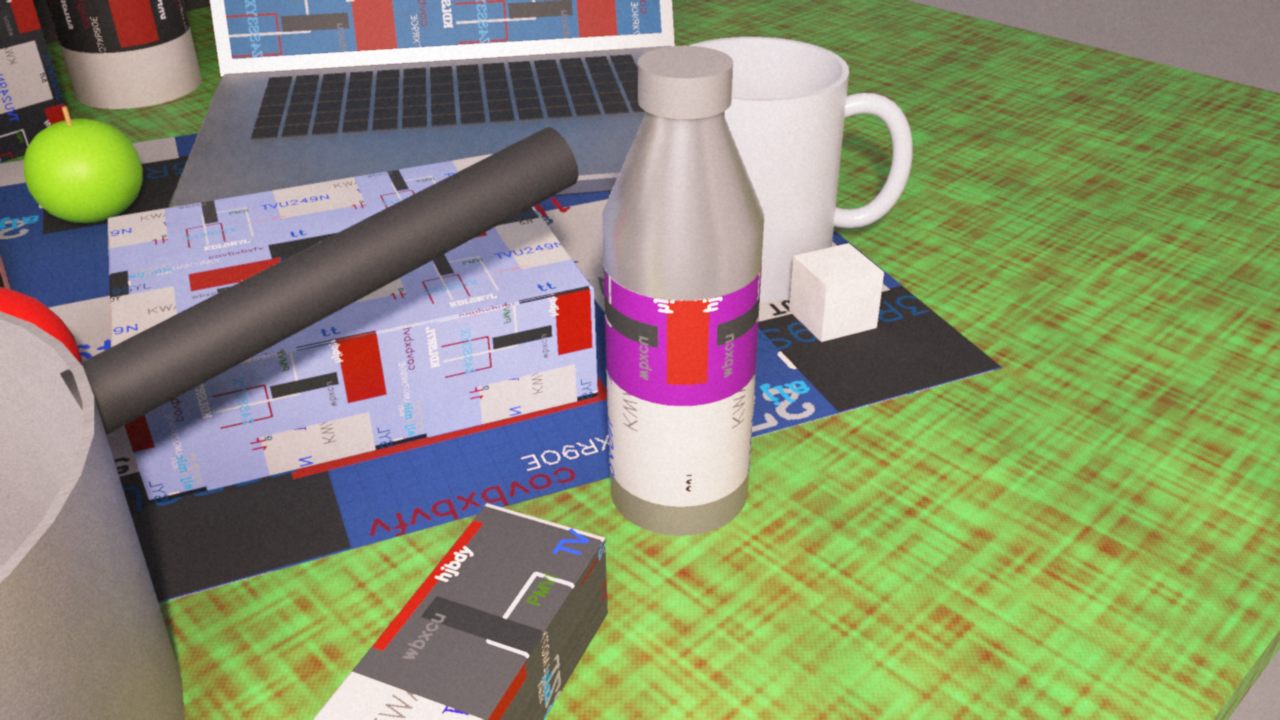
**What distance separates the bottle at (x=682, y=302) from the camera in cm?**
approx. 37.0 centimeters

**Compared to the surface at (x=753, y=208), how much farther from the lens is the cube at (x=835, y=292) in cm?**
approx. 15.5 centimeters

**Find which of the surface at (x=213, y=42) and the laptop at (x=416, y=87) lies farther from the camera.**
the surface at (x=213, y=42)

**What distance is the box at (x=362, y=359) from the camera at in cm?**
approx. 44.6 centimeters

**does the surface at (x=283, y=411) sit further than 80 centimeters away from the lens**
no

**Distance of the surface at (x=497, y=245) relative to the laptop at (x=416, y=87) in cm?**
approx. 33.2 centimeters

